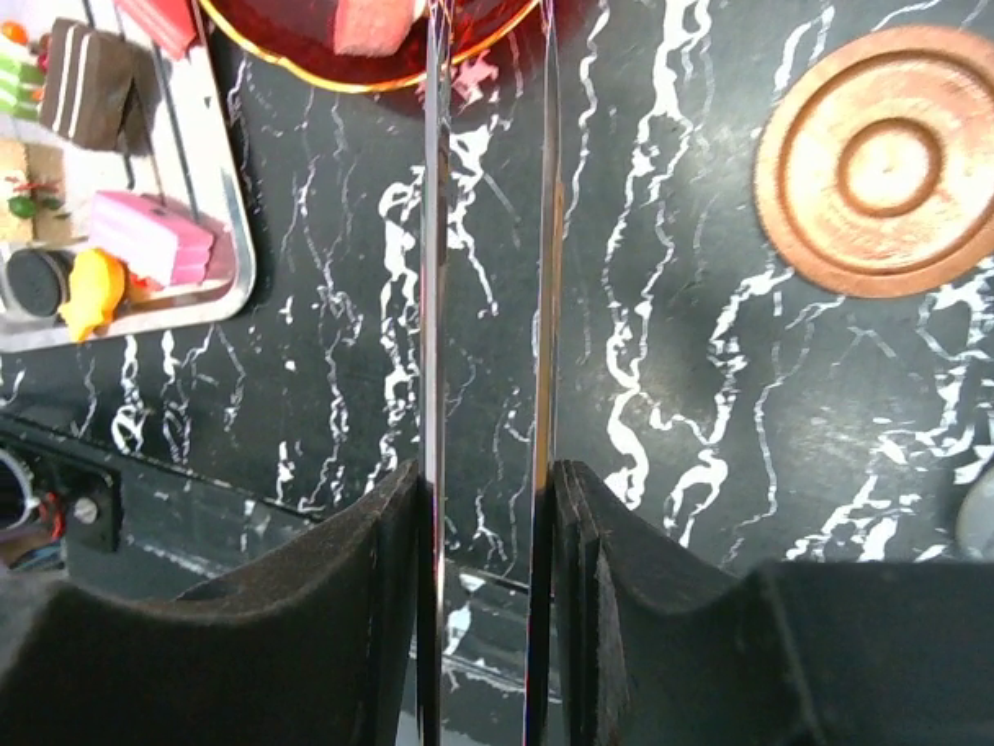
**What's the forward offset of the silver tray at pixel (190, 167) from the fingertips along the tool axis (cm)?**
27.6 centimetres

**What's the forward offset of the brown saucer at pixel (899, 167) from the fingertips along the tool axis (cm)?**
16.4 centimetres

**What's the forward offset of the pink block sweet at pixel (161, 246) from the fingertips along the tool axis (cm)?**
22.8 centimetres

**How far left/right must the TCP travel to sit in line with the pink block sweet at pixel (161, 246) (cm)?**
20.1 centimetres left

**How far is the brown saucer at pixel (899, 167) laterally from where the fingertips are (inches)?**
6.8 inches right

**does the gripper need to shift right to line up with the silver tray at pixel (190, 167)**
nope

